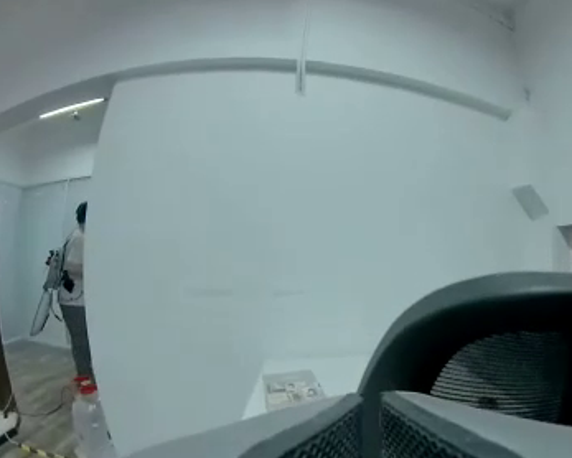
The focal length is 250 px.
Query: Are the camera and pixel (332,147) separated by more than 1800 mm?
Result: No
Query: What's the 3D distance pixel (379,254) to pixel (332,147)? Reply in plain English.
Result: Close to 537 mm.
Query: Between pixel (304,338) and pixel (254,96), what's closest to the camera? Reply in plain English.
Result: Pixel (304,338) sits closer.
